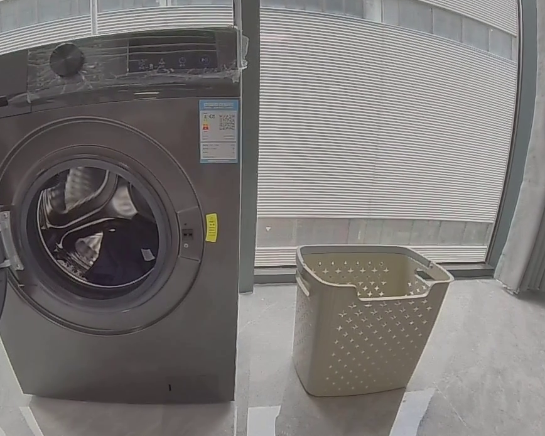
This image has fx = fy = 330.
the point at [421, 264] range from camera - 0.928 meters
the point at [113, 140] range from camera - 0.535 meters
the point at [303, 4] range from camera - 1.187 meters
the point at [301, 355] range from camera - 0.847 meters
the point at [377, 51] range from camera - 1.317 meters
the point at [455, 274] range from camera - 1.713 meters
